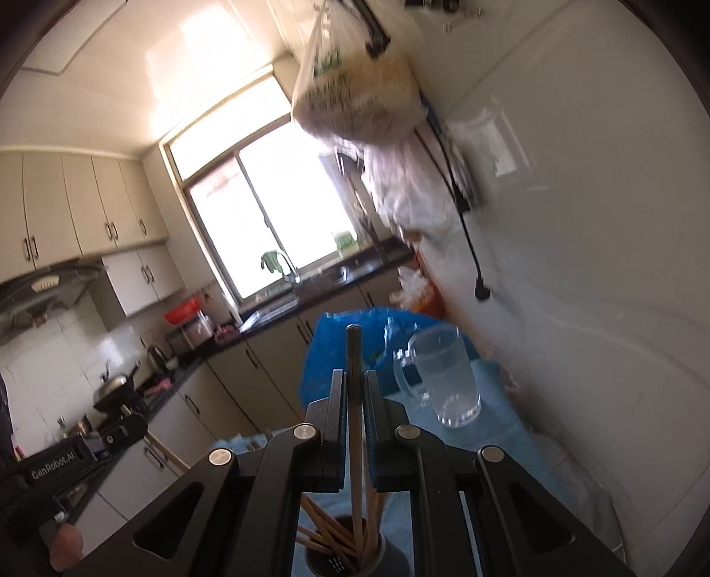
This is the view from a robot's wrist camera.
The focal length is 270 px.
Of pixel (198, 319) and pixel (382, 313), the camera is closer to pixel (382, 313).
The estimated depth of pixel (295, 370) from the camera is 1.59 metres.
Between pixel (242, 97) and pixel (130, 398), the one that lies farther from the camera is pixel (242, 97).
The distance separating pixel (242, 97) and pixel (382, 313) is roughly 2.18 metres.
